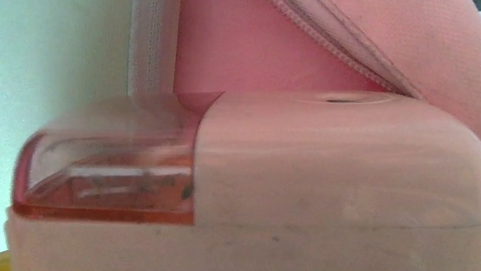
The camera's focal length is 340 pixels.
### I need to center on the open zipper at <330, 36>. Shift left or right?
Right.

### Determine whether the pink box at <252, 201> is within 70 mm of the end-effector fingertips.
Yes.

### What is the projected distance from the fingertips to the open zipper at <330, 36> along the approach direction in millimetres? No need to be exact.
Around 29 mm.

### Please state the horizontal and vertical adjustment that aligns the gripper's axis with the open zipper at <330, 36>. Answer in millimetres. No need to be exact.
22 mm right, 50 mm up.

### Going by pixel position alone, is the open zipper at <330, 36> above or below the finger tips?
Above.

